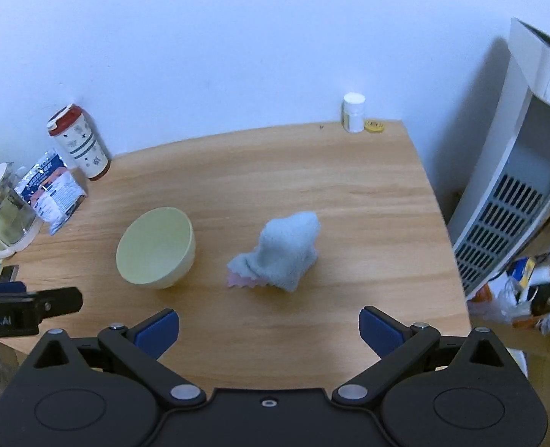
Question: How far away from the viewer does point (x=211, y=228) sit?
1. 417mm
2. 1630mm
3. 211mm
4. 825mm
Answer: 1

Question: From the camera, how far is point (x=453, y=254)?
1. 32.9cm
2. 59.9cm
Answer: 1

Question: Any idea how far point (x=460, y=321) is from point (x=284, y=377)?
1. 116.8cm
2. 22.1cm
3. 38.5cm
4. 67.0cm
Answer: 2

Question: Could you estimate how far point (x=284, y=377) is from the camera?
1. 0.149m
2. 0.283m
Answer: 2

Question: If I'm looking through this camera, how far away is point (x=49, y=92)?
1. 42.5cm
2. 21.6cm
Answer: 1

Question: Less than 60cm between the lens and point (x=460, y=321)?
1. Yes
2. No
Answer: 1

